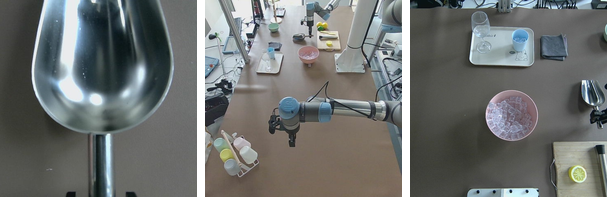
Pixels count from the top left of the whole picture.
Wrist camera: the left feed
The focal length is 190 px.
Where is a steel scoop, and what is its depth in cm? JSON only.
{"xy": [102, 61], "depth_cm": 14.3}
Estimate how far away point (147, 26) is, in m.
0.139
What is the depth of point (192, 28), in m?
0.160
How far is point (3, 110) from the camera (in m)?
0.188
